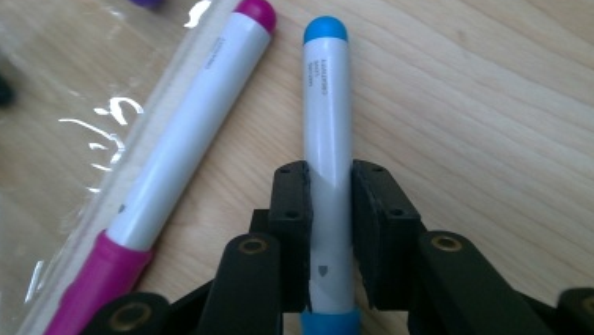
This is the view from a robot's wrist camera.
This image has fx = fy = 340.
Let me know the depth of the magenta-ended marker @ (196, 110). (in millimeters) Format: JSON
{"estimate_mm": 107}
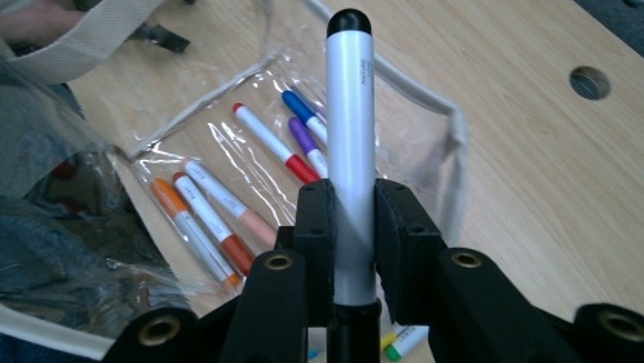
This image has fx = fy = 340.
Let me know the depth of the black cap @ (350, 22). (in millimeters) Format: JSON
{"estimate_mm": 110}
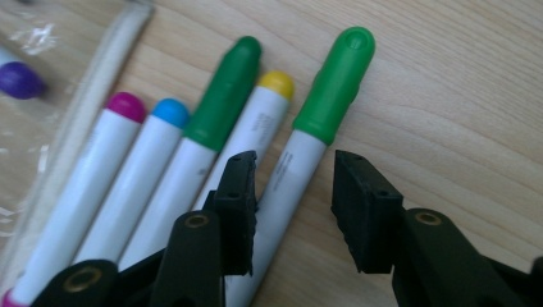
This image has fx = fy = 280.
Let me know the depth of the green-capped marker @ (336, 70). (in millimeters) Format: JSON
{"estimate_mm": 107}
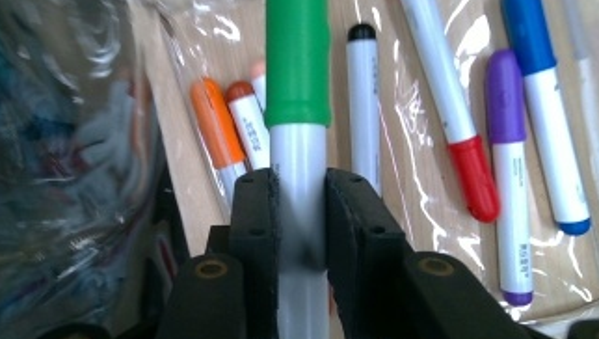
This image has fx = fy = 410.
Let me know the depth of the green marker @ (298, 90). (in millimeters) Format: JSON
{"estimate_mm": 109}
